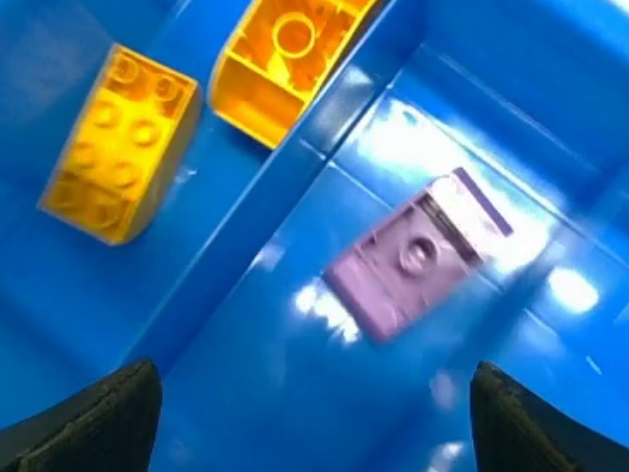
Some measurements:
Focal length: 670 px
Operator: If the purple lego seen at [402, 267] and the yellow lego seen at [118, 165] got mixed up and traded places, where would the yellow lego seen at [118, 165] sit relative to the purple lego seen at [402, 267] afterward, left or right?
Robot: right
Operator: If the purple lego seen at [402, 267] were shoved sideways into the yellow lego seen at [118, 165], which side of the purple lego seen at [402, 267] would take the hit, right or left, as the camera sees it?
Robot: left
